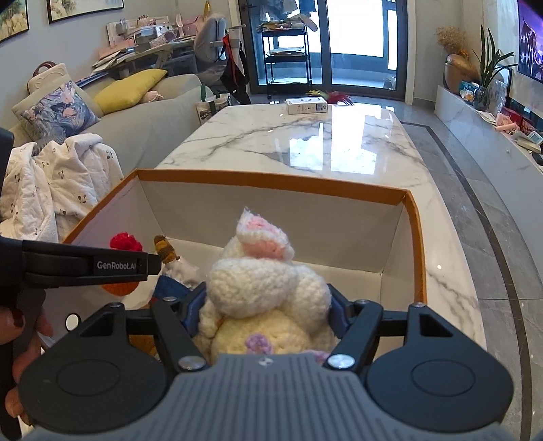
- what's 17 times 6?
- 17 times 6 is 102.
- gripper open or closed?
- partly open, around a plush toy
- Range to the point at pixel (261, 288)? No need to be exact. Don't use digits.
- nine centimetres
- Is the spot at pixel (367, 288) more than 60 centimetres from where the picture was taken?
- no
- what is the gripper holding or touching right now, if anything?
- a fluffy cream plush toy
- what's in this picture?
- A black gripper is in front of a fluffy cream plush toy at an open white box with brown edges, which sits on a marble-look table in a living room.
